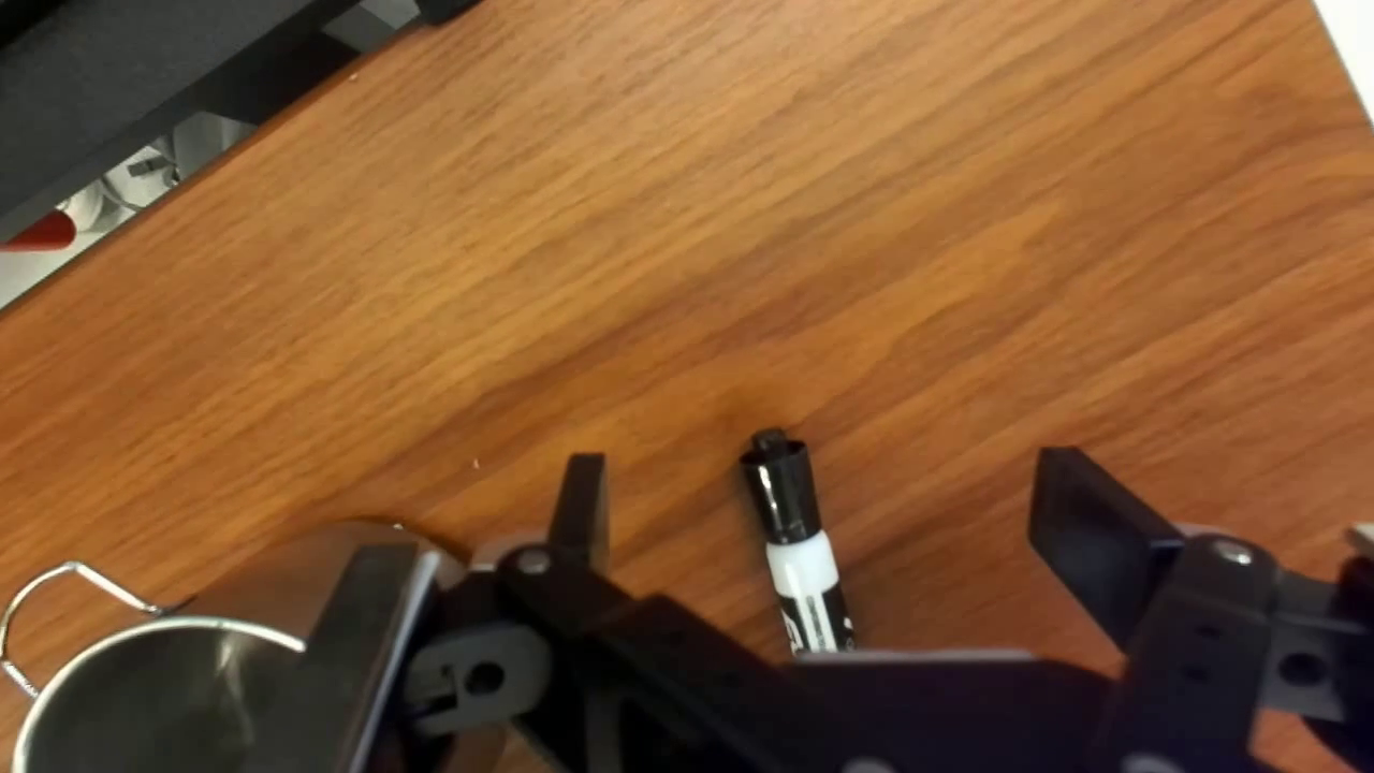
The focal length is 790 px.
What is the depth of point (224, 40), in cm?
22.3
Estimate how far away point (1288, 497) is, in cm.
21.6
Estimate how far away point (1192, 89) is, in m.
0.198
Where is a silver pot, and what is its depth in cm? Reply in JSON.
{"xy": [155, 701], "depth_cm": 20.8}
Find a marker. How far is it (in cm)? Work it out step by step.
Location: (775, 465)
Edge pixels: (766, 550), (826, 535)
Size in the image = sqrt((826 - 766)**2 + (550 - 535)**2) = 62 px
True size ~ 1.7 cm
Depth = focal length * true size / size in the image = 790 * 1.7 / 62 = 21.7 cm
